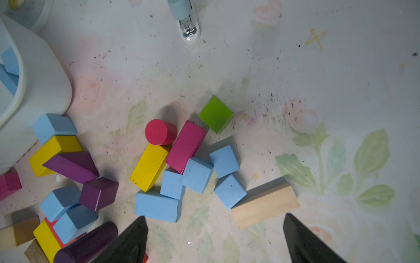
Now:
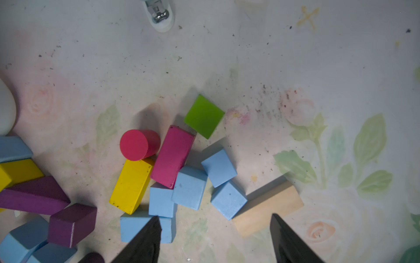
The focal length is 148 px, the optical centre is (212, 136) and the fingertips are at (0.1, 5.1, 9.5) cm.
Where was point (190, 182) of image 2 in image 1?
[197, 169]
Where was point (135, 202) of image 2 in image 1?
[150, 182]
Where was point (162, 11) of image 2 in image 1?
[191, 28]
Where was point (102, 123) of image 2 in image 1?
[133, 113]
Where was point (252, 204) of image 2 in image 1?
[251, 198]
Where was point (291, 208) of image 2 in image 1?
[287, 207]
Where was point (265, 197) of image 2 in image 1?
[264, 194]
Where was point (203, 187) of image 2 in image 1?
[208, 175]
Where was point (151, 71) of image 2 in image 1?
[177, 75]
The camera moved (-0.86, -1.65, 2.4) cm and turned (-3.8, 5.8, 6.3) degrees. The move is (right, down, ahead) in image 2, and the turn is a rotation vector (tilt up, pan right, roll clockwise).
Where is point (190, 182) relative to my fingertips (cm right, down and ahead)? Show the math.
Same point in image 1: (197, 169)
Lens distortion: small
Corrected for the turn = (197, 169) rotated by (3.8, -5.8, -6.3) degrees = (185, 162)
Disparity in y = 162 - 182 = -20 px
Pixels from centre = 162 - 136 = 26 px
Depth = (focal length × move down - pixels from centre × move ahead) / disparity = (148 × (-1.65) - 26 × 2.4) / (-20) = (-244.2 - 62.4) / (-20) = -306.6 / (-20) = 15.3 cm
Right of the camera ≈ -2.3 cm
Down from the camera ≈ 4.4 cm
Offset = (right, down, depth) - fingertips = (-2.3, 4.4, 15.3) - (0.1, 5.1, 9.5) = (-2.4, -0.7, 5.8) cm
Between the fingers? no
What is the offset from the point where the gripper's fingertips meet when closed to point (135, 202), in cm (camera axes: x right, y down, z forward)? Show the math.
Same point in image 1: (150, 182)
Lens distortion: small
Corrected for the turn = (150, 182) rotated by (3.8, -5.8, -6.3) degrees = (138, 181)
Disparity in y = 181 - 202 = -21 px
Pixels from centre = 181 - 136 = 45 px
Depth = (focal length × move down - pixels from centre × move ahead) / disparity = (148 × (-1.65) - 45 × 2.4) / (-21) = (-244.2 - 108) / (-21) = -352.2 / (-21) = 16.8 cm
Right of the camera ≈ -8.7 cm
Down from the camera ≈ 7.0 cm
Offset = (right, down, depth) - fingertips = (-8.7, 7.0, 16.8) - (0.1, 5.1, 9.5) = (-8.8, 1.9, 7.3) cm
Between the fingers? no
